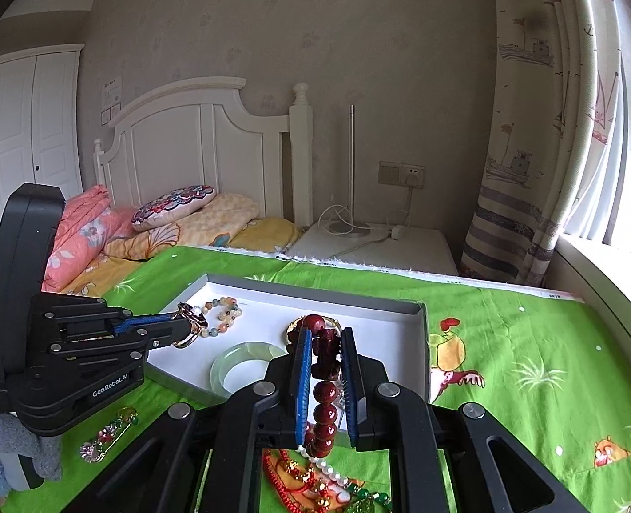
Compare the depth of the point at (150, 311) and the point at (534, 360); which is closer to the camera?

point at (534, 360)

For the point at (424, 281) and the point at (211, 195), which is farther from the camera?

point at (211, 195)

Can you see whether the point at (403, 241) or the point at (111, 167) is farther from the camera?

point at (111, 167)

How far off is the point at (490, 101) from whoever took this picture (m)? A rough figure will do.

0.74

how far away is the point at (150, 311) from the point at (490, 101)
Report lengths in m. A rough figure will do.

1.16

what's the real distance the point at (424, 281) to the point at (111, 167)
Report lengths in m. A rough figure will do.

1.87

